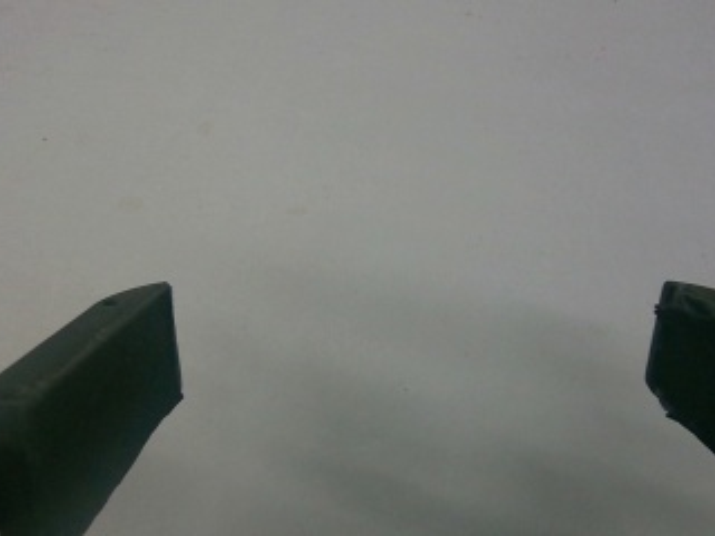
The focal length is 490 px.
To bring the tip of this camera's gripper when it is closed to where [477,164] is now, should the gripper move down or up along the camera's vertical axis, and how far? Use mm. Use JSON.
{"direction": "up", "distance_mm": 44}

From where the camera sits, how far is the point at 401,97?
20.1 cm

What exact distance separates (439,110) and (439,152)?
0.03m

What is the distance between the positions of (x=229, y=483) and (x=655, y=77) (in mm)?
225

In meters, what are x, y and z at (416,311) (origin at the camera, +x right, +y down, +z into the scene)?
(0.018, 0.013, 0.143)

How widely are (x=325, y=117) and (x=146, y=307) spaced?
13.6 centimetres

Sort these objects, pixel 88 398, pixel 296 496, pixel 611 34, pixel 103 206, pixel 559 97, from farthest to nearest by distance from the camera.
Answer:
1. pixel 611 34
2. pixel 559 97
3. pixel 103 206
4. pixel 296 496
5. pixel 88 398

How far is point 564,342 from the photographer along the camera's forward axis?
0.14 m

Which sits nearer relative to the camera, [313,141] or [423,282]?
[423,282]

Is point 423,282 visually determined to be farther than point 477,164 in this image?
No

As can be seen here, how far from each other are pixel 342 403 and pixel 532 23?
20.3cm

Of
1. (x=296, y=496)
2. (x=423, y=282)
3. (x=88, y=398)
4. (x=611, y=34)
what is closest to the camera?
(x=88, y=398)

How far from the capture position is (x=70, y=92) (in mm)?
214

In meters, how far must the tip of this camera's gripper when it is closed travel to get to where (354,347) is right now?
0.03

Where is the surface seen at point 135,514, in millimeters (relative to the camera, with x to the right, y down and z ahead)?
(-52, 58, 114)

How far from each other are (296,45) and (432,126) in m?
0.08

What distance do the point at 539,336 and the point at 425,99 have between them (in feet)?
0.37

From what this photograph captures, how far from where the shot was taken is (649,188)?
16.8cm

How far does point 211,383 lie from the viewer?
132 millimetres

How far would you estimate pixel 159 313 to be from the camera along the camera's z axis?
0.08 metres

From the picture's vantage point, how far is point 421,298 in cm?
14.5

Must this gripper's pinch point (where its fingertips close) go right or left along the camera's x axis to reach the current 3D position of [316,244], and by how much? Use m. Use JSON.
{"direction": "left", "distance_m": 0.024}

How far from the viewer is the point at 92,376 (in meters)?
0.07

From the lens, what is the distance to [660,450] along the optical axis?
0.12 meters

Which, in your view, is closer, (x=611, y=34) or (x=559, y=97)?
(x=559, y=97)

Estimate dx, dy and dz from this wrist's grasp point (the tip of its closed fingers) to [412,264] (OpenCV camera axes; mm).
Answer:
(7, -7, 40)

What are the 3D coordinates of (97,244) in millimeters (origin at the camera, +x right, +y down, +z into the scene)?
(-86, -8, 162)
